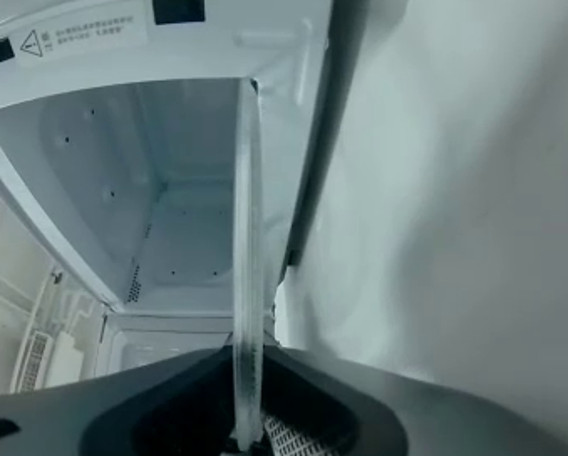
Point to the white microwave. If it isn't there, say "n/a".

column 138, row 183

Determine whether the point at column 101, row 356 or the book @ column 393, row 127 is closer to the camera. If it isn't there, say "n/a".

n/a

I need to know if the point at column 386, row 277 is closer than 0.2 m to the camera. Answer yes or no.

Yes.

